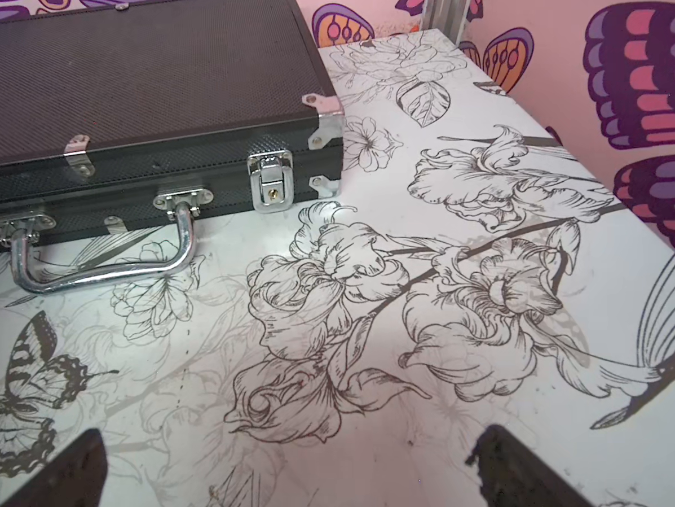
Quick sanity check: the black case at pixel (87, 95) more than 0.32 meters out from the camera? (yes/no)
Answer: No.
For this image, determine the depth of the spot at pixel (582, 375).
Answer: Estimated at 0.196 meters.
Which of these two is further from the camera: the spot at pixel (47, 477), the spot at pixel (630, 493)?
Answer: The spot at pixel (630, 493) is more distant.
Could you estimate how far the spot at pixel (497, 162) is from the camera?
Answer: Looks like 0.286 meters.
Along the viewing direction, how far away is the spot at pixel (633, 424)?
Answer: I'd say 0.184 meters.
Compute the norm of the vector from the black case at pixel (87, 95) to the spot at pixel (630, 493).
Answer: approx 0.329 meters
